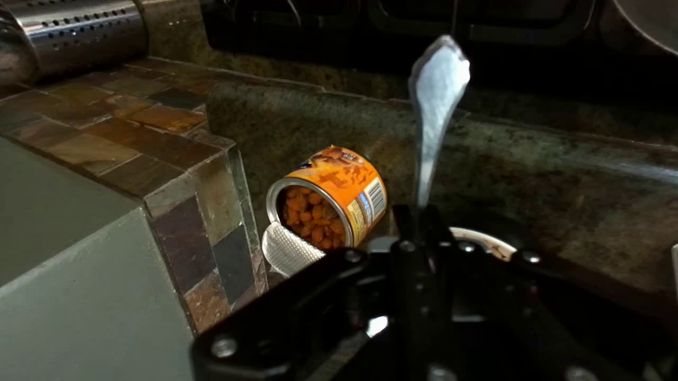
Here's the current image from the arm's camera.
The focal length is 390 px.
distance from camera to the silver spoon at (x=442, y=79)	138 millimeters
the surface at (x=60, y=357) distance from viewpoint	310 millimeters
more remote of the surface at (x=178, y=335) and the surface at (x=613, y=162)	the surface at (x=178, y=335)
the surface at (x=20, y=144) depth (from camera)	439 millimeters
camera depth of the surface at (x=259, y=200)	441 millimeters
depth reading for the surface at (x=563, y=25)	331 millimeters
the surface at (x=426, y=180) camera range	154 millimeters
